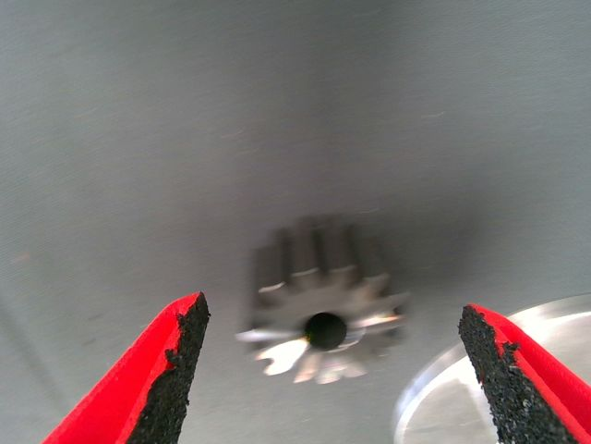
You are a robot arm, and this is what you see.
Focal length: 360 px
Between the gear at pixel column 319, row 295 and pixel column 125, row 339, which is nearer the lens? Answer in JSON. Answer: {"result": "gear at pixel column 319, row 295"}
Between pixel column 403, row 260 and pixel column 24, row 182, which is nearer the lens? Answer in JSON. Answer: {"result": "pixel column 24, row 182"}
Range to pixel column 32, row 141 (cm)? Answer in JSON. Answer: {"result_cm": 8.4}
